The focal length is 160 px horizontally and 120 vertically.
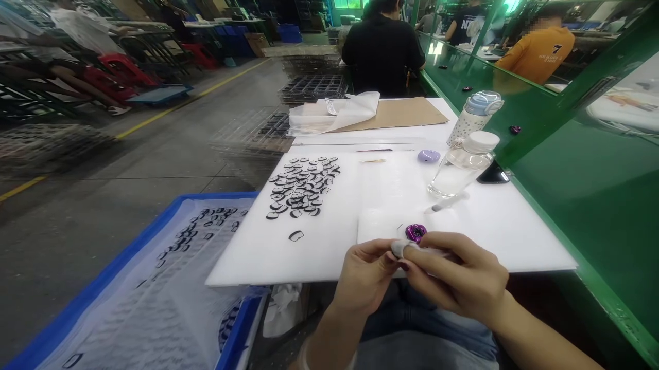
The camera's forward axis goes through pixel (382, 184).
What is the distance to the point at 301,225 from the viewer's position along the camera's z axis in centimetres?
30.6

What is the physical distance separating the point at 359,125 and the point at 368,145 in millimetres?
152

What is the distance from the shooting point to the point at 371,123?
60.0 cm

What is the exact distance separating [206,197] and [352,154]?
575 mm

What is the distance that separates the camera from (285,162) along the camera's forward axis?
0.432m

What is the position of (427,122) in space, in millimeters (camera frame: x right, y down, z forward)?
(166, -307, 608)

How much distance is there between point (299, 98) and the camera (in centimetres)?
107.0

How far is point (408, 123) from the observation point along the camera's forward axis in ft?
1.972

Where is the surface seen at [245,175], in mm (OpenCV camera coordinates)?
(-807, -76, 960)

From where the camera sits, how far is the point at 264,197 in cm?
35.1

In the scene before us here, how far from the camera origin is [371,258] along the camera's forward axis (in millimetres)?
193

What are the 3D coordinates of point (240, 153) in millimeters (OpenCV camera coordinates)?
(-742, -218, 851)

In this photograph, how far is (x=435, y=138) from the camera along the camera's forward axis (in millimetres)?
547

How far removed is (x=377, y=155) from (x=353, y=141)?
0.424ft

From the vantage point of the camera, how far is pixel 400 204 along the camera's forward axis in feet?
1.095
